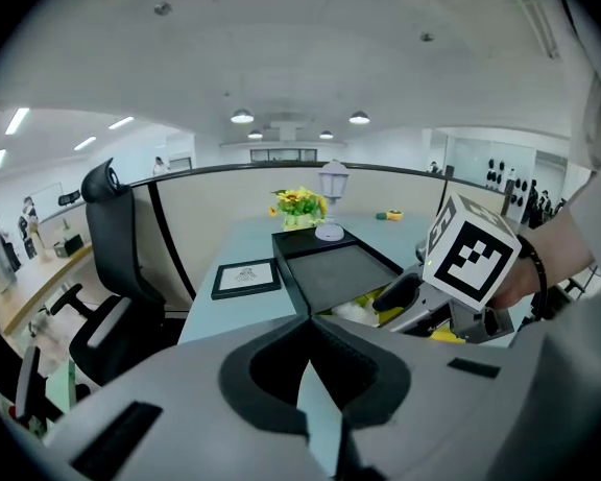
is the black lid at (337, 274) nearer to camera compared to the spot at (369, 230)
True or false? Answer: True.
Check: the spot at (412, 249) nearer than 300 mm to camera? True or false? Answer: False.
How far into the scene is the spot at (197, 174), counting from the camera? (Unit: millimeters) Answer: 619
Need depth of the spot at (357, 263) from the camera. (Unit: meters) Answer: 0.322
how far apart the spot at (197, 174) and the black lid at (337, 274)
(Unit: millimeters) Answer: 729
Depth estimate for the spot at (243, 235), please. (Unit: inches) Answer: 23.2
